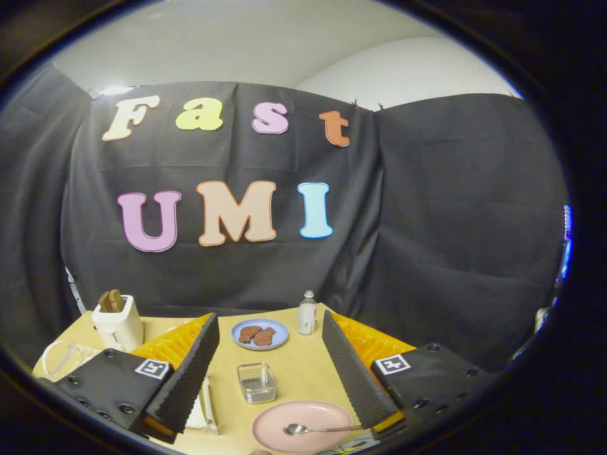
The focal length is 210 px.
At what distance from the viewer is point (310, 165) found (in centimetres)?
107.5

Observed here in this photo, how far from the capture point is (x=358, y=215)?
1.13 meters

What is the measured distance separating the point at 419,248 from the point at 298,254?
62.8cm

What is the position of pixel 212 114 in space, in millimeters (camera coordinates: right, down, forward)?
(-437, -681, 844)

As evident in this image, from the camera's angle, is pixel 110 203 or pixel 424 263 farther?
pixel 424 263

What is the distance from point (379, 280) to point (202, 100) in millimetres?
1506

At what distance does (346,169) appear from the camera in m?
1.14

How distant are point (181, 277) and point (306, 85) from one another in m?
2.52

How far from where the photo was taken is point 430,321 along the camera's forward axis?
2.555ft

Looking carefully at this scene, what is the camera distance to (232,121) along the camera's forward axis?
2.927 feet

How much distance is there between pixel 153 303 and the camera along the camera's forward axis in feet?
2.45

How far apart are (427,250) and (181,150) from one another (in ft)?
4.28

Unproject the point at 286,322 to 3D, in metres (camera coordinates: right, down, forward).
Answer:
(-0.057, 0.429, 0.735)

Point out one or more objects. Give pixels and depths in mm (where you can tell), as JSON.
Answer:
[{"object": "wooden table", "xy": [300, 366], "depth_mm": 460}, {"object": "small bottle", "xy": [307, 312], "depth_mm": 643}, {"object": "white basket", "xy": [205, 411]}, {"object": "white toaster", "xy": [118, 321], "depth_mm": 329}, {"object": "metal spoon", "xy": [313, 430]}, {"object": "small clear square container", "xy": [257, 382]}]

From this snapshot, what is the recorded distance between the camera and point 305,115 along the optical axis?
1.07 metres

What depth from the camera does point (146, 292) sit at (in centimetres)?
73.1

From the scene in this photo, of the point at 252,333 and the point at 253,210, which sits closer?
the point at 252,333
